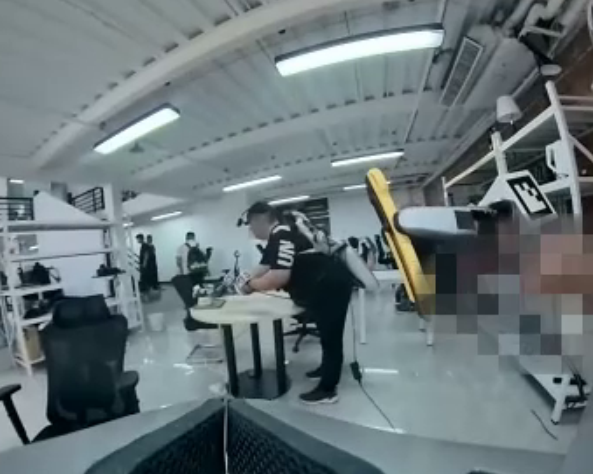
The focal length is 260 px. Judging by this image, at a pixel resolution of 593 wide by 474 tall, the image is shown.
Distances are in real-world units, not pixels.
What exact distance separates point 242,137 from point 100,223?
2653mm

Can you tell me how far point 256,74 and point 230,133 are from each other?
143.9 centimetres

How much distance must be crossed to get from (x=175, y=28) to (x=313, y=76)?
153.9 centimetres

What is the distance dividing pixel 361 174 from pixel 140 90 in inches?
168.29

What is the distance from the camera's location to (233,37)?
174.4 centimetres

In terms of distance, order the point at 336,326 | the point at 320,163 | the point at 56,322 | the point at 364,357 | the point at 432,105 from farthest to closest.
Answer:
the point at 320,163, the point at 432,105, the point at 364,357, the point at 336,326, the point at 56,322

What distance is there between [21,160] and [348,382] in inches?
196.76

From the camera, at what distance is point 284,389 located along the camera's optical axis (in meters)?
2.037

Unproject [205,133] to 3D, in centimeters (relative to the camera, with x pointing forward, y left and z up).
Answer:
(367.8, 126.6, 155.7)

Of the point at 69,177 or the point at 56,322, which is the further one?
the point at 69,177

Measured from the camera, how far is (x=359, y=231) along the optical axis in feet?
17.766

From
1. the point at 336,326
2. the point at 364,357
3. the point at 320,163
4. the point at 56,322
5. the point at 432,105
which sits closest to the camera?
the point at 56,322

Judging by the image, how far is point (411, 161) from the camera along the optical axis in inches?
228.73

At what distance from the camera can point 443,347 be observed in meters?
2.758

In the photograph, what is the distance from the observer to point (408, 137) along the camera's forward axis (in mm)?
4916

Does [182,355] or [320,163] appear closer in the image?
[182,355]

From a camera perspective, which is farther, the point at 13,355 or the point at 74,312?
the point at 13,355

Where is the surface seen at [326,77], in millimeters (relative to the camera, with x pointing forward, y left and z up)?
(2855, -390, 1757)

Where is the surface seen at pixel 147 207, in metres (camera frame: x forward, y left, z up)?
(4.959, 3.037, 0.699)

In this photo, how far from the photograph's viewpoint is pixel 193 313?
193.1 centimetres

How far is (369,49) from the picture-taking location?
6.024ft

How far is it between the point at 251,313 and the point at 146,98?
8.113ft

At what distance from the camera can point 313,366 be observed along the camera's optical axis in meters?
2.535
